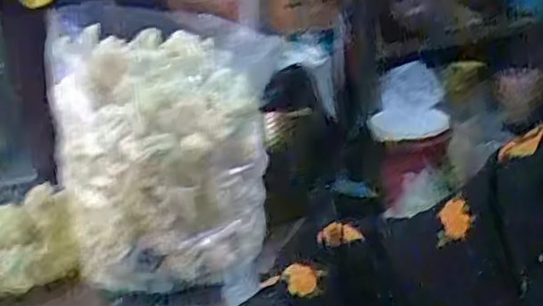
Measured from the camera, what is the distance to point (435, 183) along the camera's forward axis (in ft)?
8.604

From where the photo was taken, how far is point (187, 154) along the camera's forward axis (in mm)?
796

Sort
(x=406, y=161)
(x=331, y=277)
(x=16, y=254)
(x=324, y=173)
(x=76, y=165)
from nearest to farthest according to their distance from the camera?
(x=331, y=277) < (x=76, y=165) < (x=16, y=254) < (x=324, y=173) < (x=406, y=161)

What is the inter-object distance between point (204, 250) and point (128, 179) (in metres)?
0.138

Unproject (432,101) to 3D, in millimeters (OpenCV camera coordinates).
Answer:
(657, -209, 2688)

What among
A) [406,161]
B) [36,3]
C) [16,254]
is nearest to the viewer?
[16,254]

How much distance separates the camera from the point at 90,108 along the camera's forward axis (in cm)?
79.2

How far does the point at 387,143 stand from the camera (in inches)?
99.78

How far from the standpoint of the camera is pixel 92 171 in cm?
79.0

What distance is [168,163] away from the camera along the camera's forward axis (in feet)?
2.578

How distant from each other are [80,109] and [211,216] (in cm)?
20.3

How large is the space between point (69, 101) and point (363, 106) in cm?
201.0

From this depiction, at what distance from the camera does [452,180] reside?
257.9 cm

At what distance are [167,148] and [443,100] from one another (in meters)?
2.216

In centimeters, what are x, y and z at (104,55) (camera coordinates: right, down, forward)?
(-20.6, -12.1, 82.9)

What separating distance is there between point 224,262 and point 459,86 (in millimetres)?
2183

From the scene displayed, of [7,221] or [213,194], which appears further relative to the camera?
[7,221]

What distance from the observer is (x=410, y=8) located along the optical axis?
2604mm

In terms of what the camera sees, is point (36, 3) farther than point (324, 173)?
No

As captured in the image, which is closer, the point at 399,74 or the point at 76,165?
the point at 76,165

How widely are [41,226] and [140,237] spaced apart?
0.872 ft

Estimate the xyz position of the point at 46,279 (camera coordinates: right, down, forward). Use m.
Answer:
(-0.305, 0.171, 0.914)

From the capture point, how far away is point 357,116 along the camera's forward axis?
2.656m
